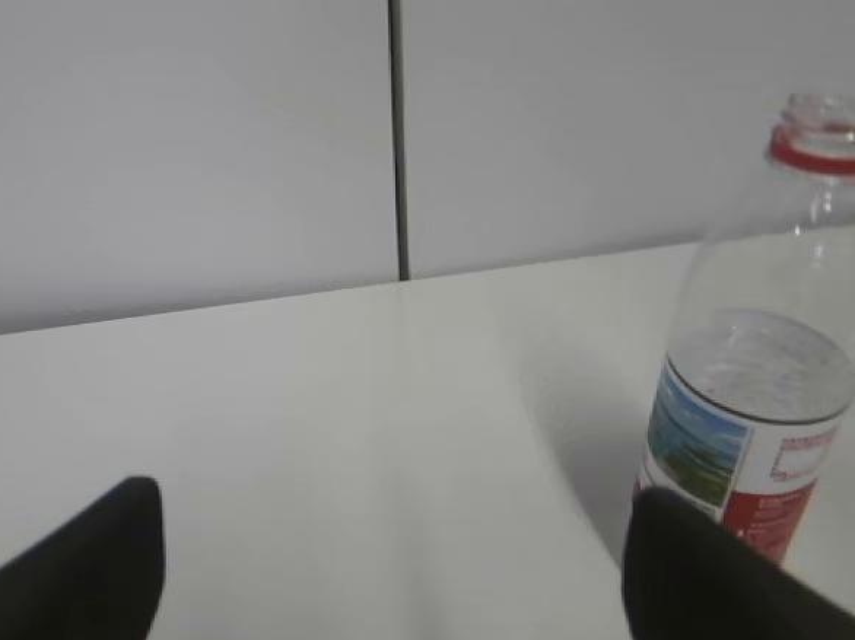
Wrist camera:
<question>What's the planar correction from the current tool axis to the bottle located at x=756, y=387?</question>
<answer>12.0 centimetres right / 3.3 centimetres down</answer>
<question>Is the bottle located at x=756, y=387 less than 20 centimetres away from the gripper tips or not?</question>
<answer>Yes</answer>
